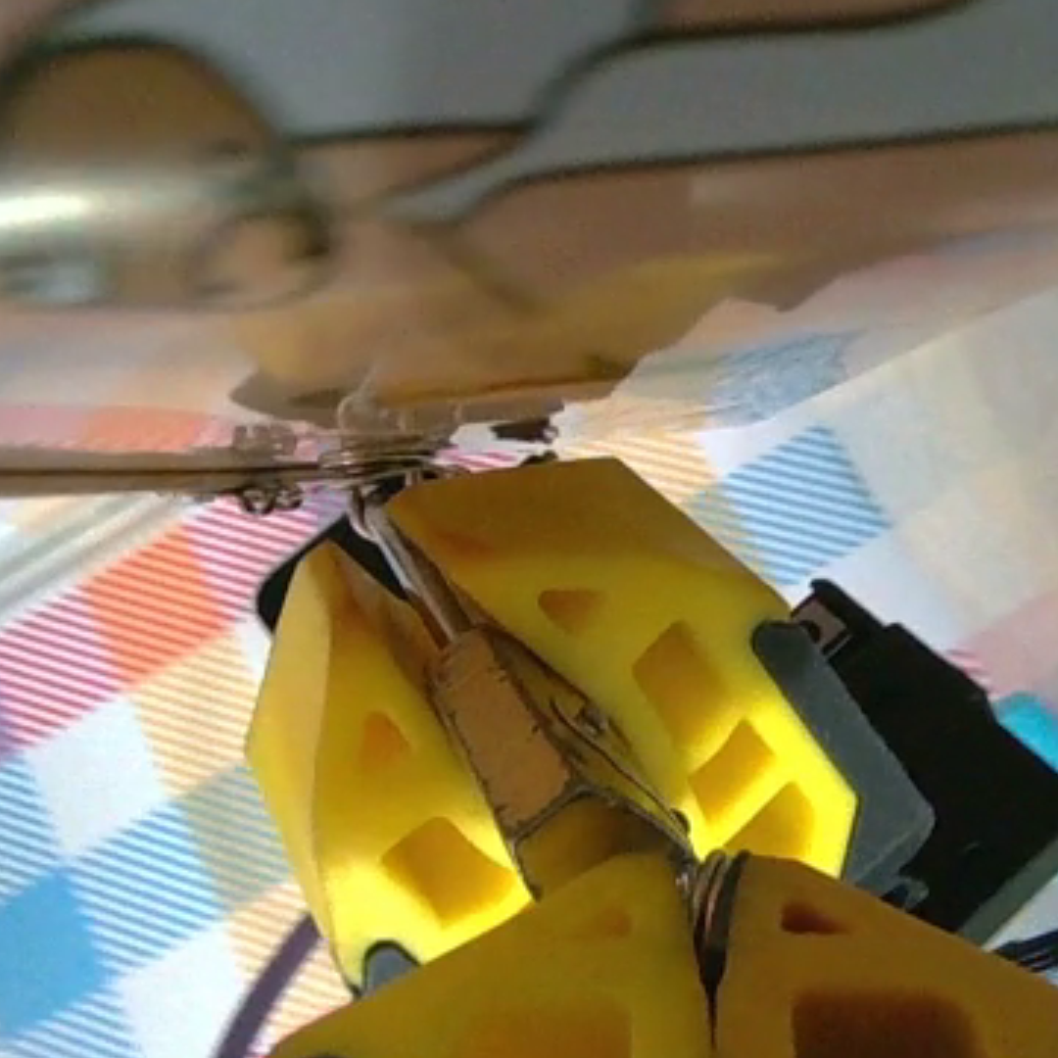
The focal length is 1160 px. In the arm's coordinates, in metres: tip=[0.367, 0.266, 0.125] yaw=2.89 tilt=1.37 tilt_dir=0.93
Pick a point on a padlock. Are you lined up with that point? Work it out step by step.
Padlock: pixel (509, 727)
Where the gripper would land if lowered straight down: right of the picture
Offset right in the picture ≈ -0.021 m
Offset up in the picture ≈ -0.008 m
Picture right, in the arm's axes = (cos(yaw), sin(yaw)) = (cos(2.89), sin(2.89)) = (-0.969, 0.249)
Picture up, in the arm's axes = (-sin(yaw), cos(yaw)) = (-0.249, -0.969)
Move = offset right · picture right + offset up · picture up = -0.021 · (-0.969, 0.249) + (-0.008) · (-0.249, -0.969) = (0.022, 0.003) m
New position = tip + move = (0.367, 0.266) + (0.022, 0.003) = (0.389, 0.269) m
Distance to move = √(0.022² + 0.003²) = 0.022 m
Lined up (within 0.02 m)? 0.022 ≥ 0.02, so no
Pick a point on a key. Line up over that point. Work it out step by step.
Key: pixel (709, 894)
Where the gripper would land if lowered straight down: right of the picture
Offset right in the picture ≈ -0.006 m
Offset up in the picture ≈ 0.010 m
Picture right, in the arm's axes = (cos(yaw), sin(yaw)) = (cos(2.89), sin(2.89)) = (-0.969, 0.249)
Picture up, in the arm's axes = (-sin(yaw), cos(yaw)) = (-0.249, -0.969)
Move = offset right · picture right + offset up · picture up = -0.006 · (-0.969, 0.249) + 0.010 · (-0.249, -0.969) = (0.003, -0.011) m
New position = tip + move = (0.367, 0.266) + (0.003, -0.011) = (0.370, 0.255) m
Distance to move = √(0.003² + (-0.011)²) = 0.011 m
Lined up before moving (within 0.02 m)? 0.011 < 0.02, so yes
